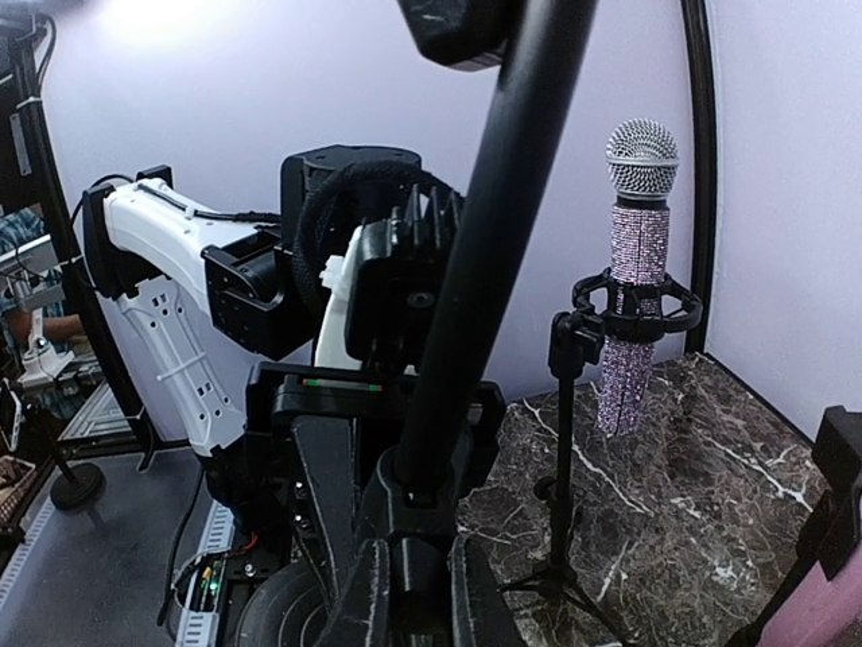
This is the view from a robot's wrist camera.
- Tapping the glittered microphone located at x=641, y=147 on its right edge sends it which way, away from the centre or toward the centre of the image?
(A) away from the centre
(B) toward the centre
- B
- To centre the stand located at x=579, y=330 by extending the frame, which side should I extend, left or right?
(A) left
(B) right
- B
